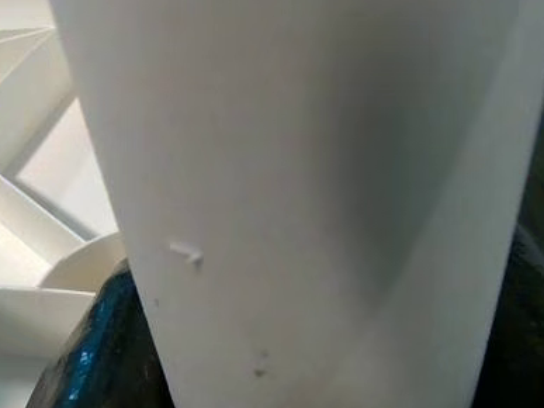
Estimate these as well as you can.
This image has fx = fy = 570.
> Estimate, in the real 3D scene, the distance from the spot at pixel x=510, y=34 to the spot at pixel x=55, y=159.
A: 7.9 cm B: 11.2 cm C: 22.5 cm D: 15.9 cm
C
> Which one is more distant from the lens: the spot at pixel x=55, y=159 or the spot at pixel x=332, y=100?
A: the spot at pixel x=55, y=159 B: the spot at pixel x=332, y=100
A
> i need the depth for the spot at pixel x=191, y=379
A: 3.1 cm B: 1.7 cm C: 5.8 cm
C
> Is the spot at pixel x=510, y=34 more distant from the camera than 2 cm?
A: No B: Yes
B
